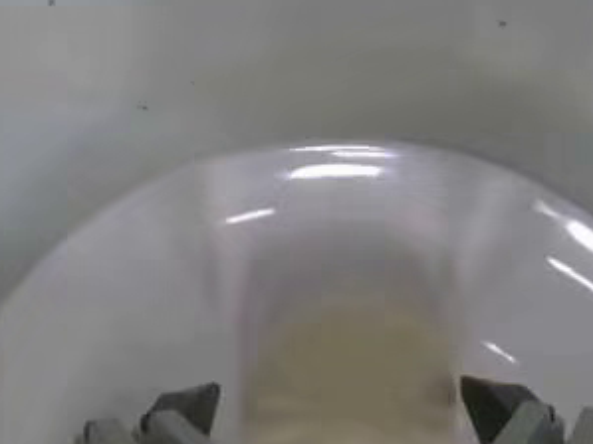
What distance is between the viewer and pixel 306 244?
25.0cm

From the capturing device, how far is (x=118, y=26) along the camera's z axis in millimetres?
281

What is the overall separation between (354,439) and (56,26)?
8.20 inches

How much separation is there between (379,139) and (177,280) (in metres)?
0.099

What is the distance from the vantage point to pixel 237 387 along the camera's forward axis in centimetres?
25.0

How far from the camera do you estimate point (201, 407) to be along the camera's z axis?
19.4 cm

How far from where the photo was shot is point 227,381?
250mm

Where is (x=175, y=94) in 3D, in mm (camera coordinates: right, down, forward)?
(-50, -52, 276)

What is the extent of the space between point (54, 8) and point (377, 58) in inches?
5.41

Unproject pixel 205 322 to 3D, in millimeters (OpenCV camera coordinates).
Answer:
(-35, 38, 250)

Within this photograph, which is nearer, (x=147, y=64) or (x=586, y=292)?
(x=586, y=292)

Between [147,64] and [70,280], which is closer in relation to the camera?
[70,280]

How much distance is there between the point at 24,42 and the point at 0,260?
0.301 ft

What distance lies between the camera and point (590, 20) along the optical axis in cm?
27.5

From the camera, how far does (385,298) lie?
0.825 ft

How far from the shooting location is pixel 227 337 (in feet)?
0.821

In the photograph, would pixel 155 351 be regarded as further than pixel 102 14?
No

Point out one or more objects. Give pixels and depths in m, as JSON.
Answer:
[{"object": "baozi", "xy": [352, 355], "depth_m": 0.250}]
